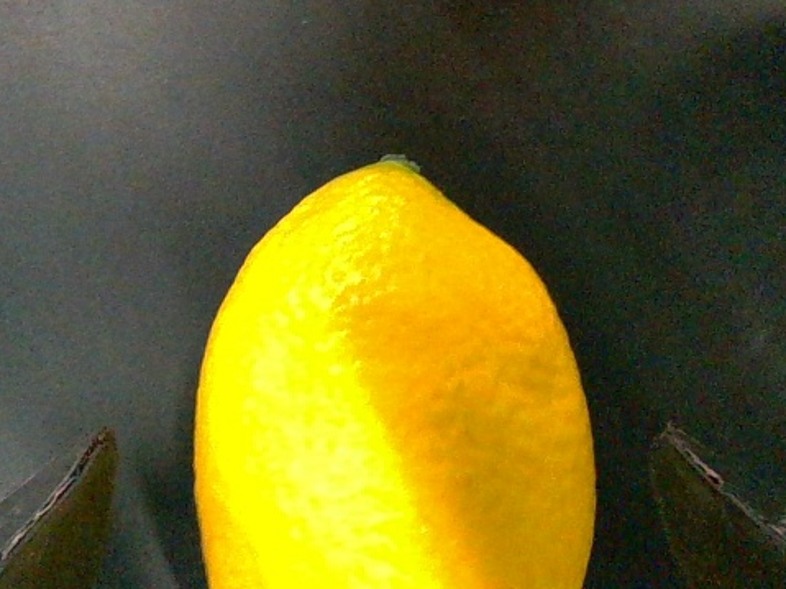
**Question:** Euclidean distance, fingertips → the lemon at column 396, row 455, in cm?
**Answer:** 2.3 cm

